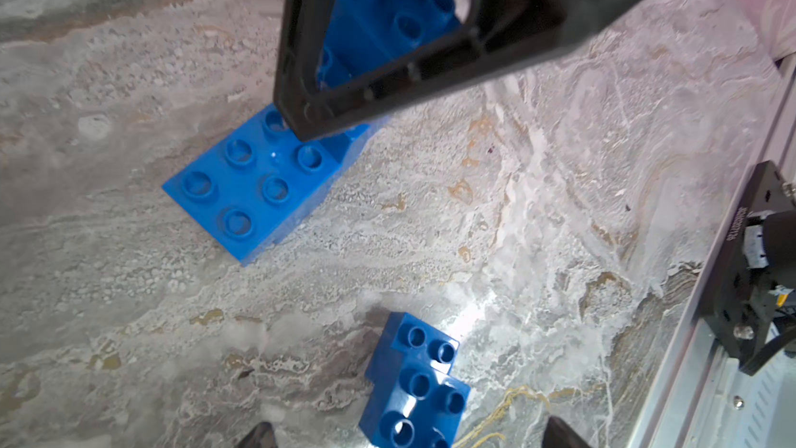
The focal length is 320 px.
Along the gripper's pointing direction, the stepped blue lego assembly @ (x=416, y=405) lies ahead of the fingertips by 0.02 m.
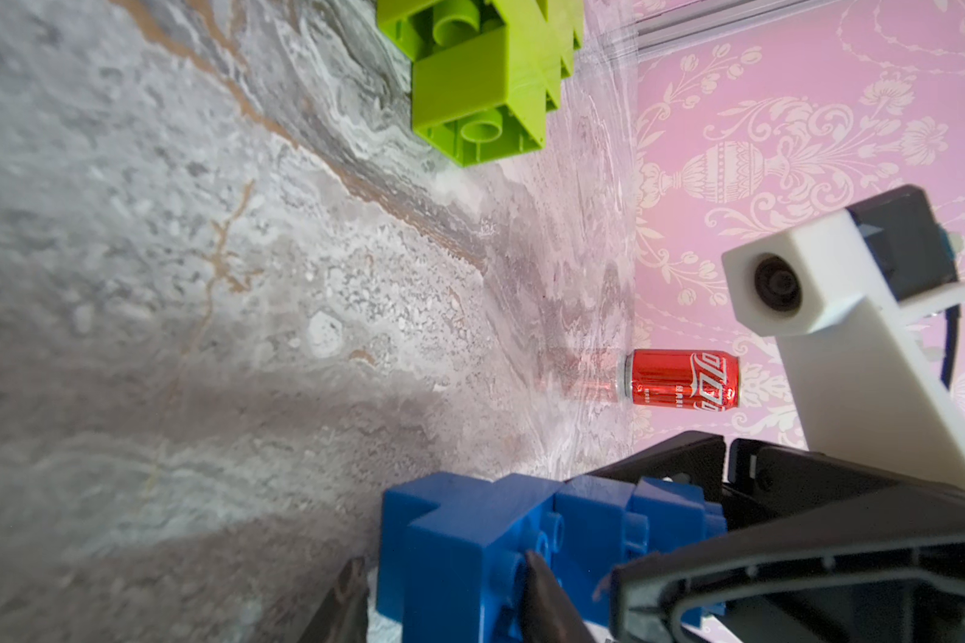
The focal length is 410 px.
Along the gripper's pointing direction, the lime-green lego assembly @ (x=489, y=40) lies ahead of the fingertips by 0.07 m.
